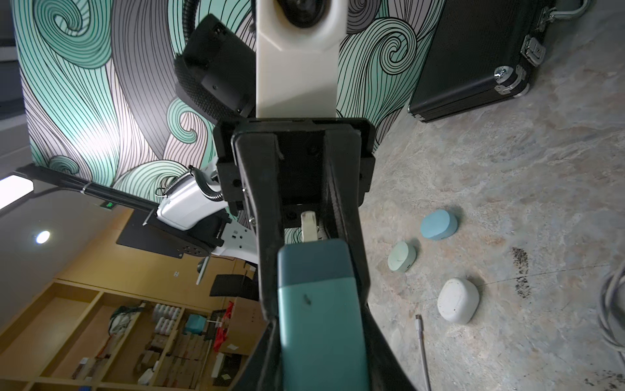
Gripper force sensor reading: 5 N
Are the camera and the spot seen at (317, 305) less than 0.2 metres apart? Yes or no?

Yes

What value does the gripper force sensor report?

5 N

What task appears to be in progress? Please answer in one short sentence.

The gripper appears to be holding and moving a teal block-shaped object.

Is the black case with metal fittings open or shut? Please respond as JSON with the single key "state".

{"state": "shut"}

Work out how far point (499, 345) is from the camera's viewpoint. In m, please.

0.262

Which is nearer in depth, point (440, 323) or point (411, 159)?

point (440, 323)

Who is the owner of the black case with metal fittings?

The photo cannot show that.

